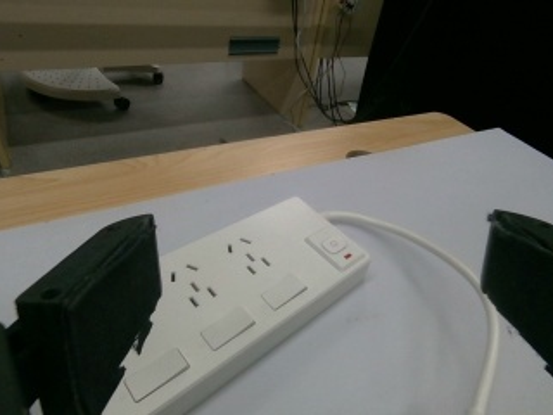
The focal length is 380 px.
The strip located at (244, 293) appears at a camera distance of 23.6 centimetres.
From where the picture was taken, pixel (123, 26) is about 118.5 centimetres away.
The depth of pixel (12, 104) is 159.5 centimetres.
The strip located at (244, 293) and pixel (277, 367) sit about 4.9 centimetres from each other.
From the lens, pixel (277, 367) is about 22.8 centimetres away.
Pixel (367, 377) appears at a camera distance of 23.1 centimetres.
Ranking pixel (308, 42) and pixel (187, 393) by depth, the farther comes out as pixel (308, 42).
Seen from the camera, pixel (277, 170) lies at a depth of 42.5 centimetres.
